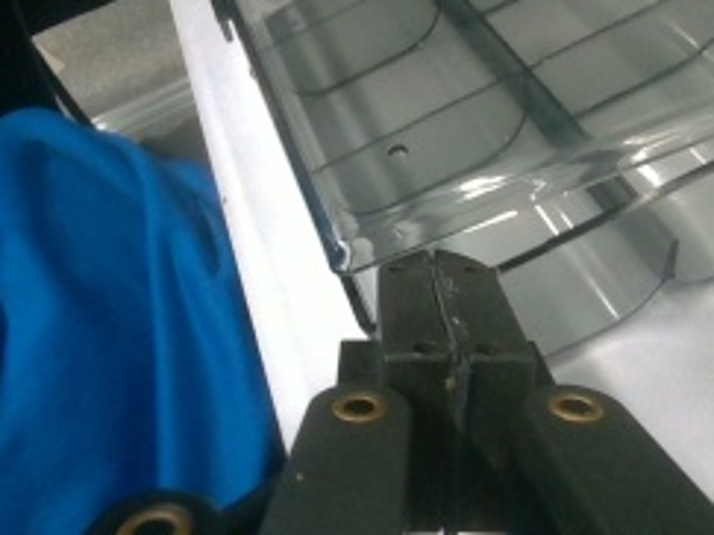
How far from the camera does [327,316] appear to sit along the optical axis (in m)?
0.168

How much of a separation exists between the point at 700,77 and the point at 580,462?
0.150 m

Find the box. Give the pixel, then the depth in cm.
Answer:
(609, 83), 18.1 cm

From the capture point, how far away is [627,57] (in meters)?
0.184

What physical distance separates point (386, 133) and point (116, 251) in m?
0.100

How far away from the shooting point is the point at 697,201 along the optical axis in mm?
153

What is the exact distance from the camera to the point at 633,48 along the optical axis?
186 mm

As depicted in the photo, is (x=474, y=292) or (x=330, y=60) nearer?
(x=474, y=292)

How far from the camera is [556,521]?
0.200ft

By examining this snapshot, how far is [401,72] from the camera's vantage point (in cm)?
21.0

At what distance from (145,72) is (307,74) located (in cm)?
148.2

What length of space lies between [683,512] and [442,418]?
3.0 cm

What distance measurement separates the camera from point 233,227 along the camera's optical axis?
0.640 ft

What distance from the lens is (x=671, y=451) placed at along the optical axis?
0.125 metres

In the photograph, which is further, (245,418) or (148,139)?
(148,139)

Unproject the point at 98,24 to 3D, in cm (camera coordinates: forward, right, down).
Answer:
(175.6, -70.8, -66.4)

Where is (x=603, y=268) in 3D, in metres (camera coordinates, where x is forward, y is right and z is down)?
(0.147, 0.057, 0.000)

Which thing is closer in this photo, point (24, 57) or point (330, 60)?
point (330, 60)
